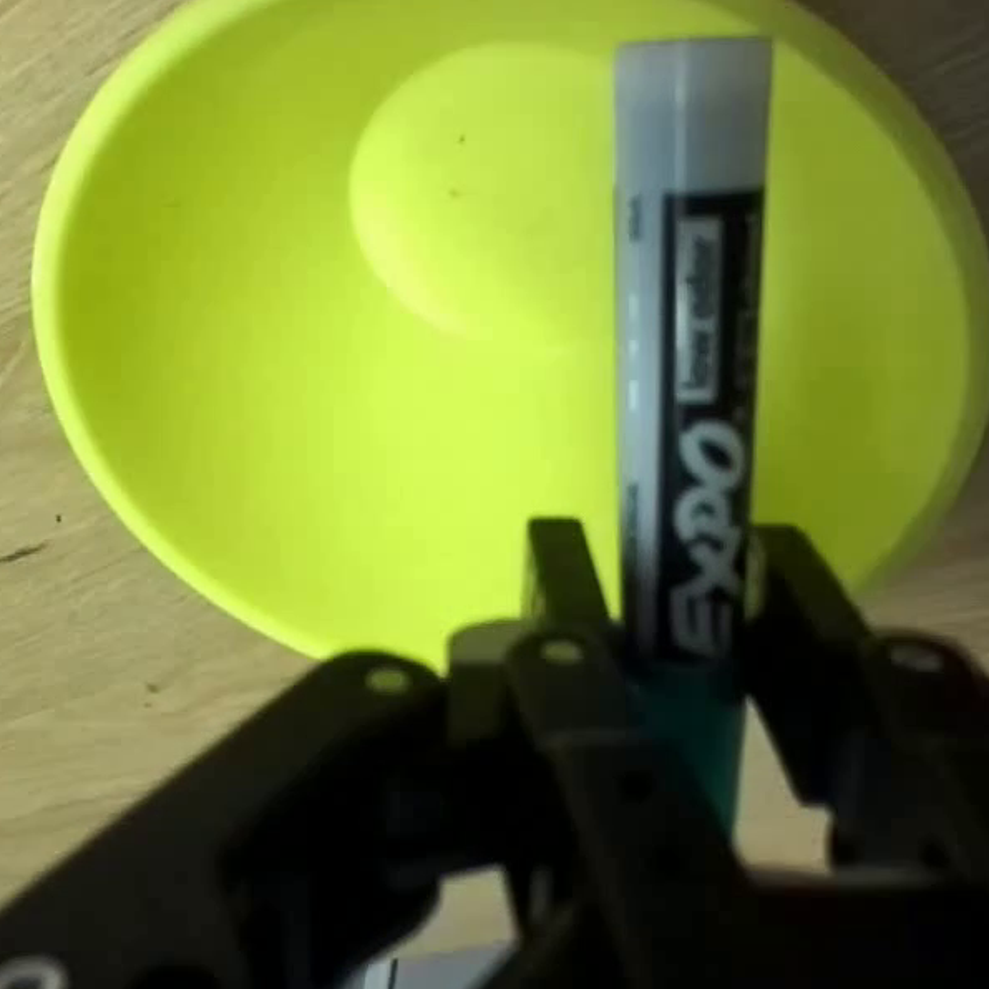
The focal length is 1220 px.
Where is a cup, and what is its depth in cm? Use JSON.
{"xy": [214, 389], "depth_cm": 27.1}
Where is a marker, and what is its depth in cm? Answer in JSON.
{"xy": [694, 322], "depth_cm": 13.8}
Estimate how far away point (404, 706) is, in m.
0.116
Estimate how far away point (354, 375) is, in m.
0.288
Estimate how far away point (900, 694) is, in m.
0.120
